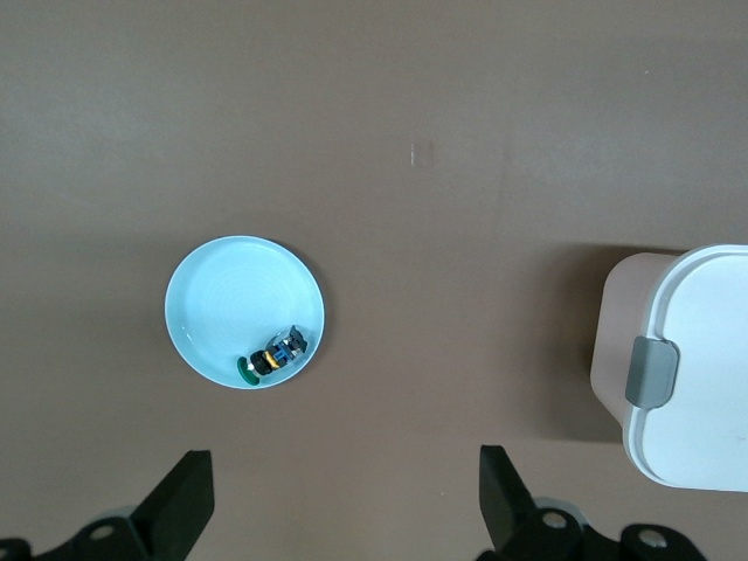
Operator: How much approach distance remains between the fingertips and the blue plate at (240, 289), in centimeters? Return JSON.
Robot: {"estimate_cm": 37.7}
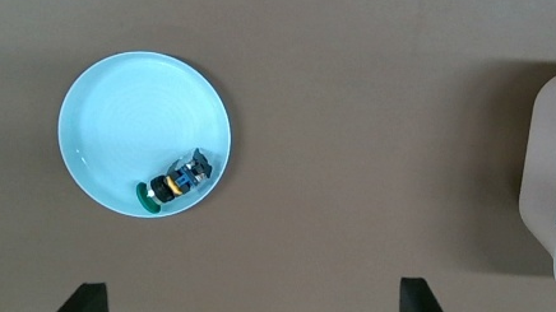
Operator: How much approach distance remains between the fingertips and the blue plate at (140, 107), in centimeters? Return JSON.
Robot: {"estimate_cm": 38.1}
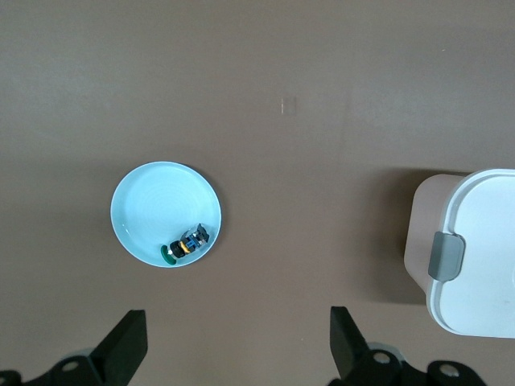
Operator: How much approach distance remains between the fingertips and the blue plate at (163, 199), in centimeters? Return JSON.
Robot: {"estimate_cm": 37.5}
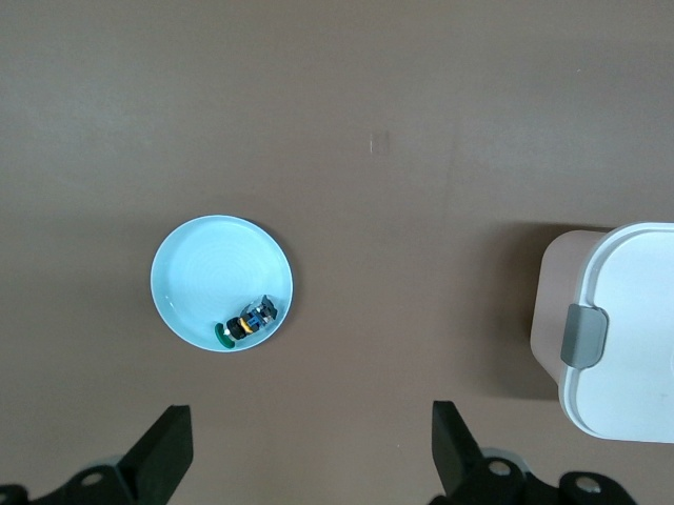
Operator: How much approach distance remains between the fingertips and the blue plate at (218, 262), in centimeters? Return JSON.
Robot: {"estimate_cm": 38.3}
